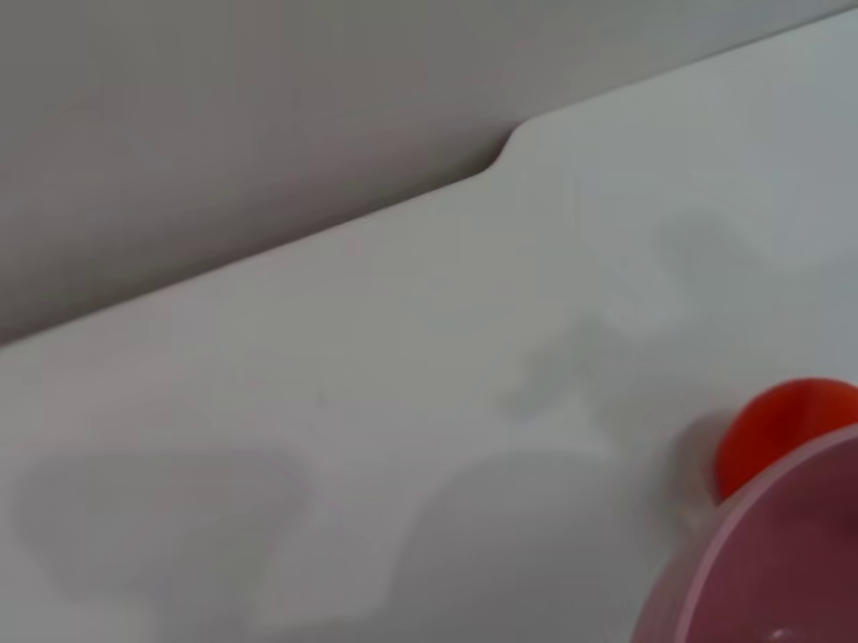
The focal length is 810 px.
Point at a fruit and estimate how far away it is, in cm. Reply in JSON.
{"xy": [784, 432], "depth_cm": 33.6}
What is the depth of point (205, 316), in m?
0.360
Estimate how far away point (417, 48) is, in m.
0.378
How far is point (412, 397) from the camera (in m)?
0.356
